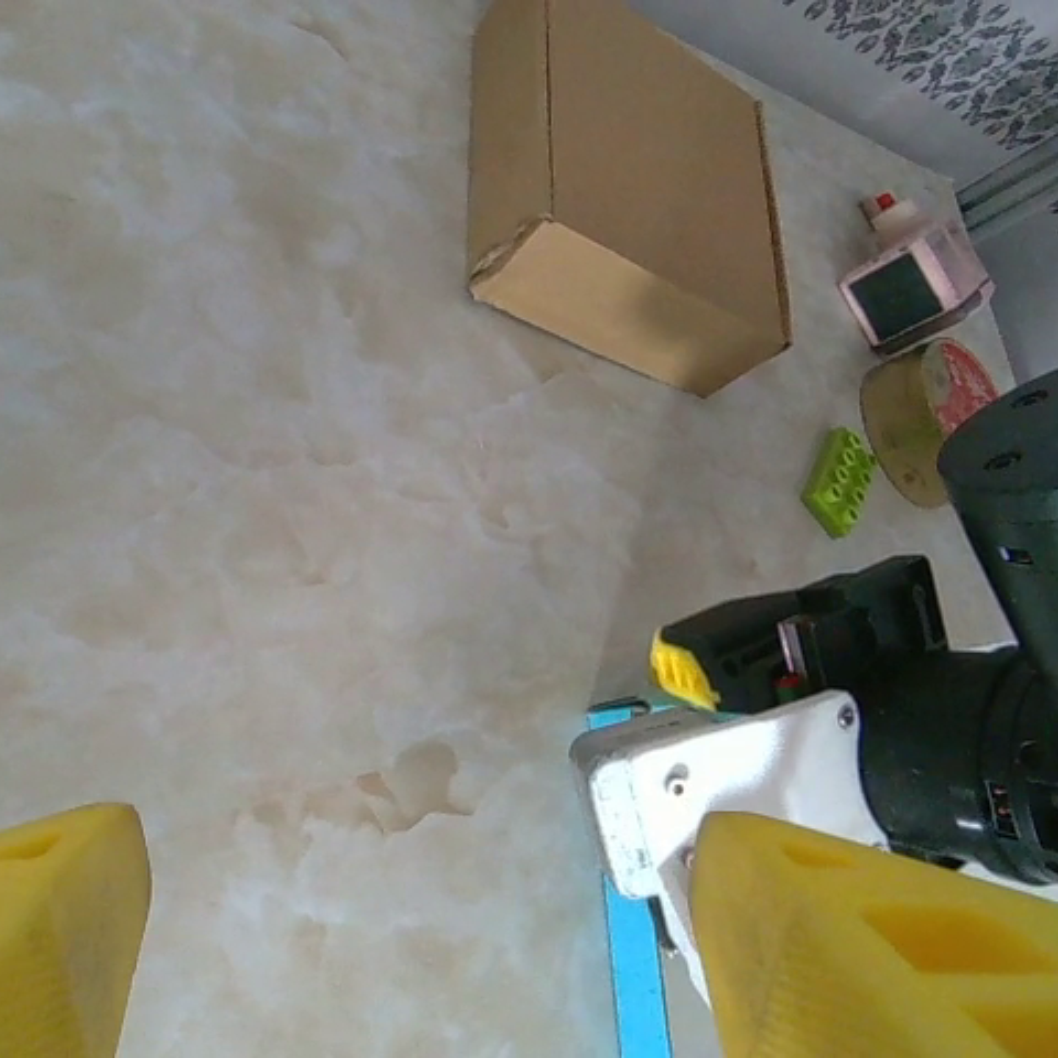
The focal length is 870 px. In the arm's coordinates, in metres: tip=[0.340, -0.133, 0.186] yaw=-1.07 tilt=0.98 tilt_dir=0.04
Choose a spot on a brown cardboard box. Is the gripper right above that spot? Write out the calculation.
Brown cardboard box: at (627, 232)
Spot straight below the gripper: (56, 869)
Gap right in the image ≈ 0.172 m
Gap up in the image ≈ 0.246 m
Image right, in the arm's axes = (cos(yaw), sin(yaw)) = (cos(-1.07), sin(-1.07)) = (0.480, -0.877)
Image up, in the arm's axes = (-sin(yaw), cos(yaw)) = (0.877, 0.480)
Move = gap right · image right + gap up · image up = 0.172 · (0.480, -0.877) + 0.246 · (0.877, 0.480) = (0.298, -0.033) m
Goal = tip + move = (0.340, -0.133) + (0.298, -0.033) = (0.638, -0.166) m
Distance to move = √(0.298² + (-0.033)²) = 0.300 m
Lined up (within 0.02 m)? 0.300 ≥ 0.02, so no
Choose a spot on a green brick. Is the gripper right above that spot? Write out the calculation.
Green brick: at (840, 474)
Spot straight below the gripper: (56, 869)
Gap right in the image ≈ 0.371 m
Gap up in the image ≈ 0.205 m
Image right, in the arm's axes = (cos(yaw), sin(yaw)) = (cos(-1.07), sin(-1.07)) = (0.480, -0.877)
Image up, in the arm's axes = (-sin(yaw), cos(yaw)) = (0.877, 0.480)
Move = gap right · image right + gap up · image up = 0.371 · (0.480, -0.877) + 0.205 · (0.877, 0.480) = (0.358, -0.227) m
Goal = tip + move = (0.340, -0.133) + (0.358, -0.227) = (0.698, -0.360) m
Distance to move = √(0.358² + (-0.227)²) = 0.424 m
Lined up (within 0.02 m)? 0.424 ≥ 0.02, so no
